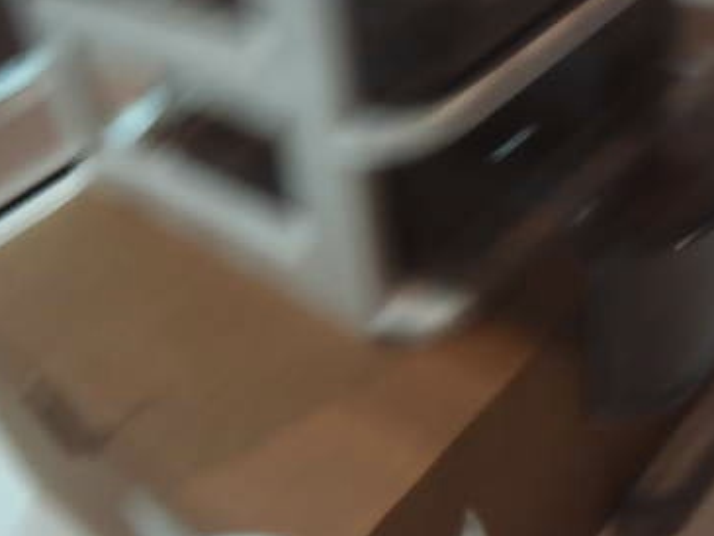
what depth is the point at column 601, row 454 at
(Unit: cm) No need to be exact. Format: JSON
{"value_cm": 25}

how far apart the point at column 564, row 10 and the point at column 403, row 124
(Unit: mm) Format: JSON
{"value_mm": 49}

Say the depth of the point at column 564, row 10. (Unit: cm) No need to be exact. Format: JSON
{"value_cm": 20}

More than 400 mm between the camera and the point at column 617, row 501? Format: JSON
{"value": false}

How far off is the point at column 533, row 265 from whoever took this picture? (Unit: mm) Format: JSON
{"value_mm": 219}

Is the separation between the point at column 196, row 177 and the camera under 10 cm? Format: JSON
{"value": false}

